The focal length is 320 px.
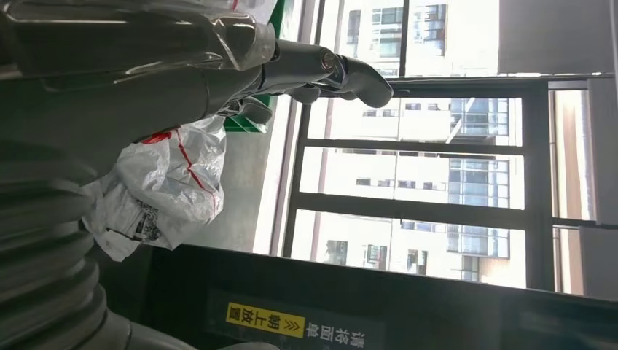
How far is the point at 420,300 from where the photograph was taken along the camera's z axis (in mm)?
299

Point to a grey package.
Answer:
[167,187]

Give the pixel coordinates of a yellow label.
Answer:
[264, 319]

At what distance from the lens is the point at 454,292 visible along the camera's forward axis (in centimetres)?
29.4

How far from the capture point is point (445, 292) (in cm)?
29.5
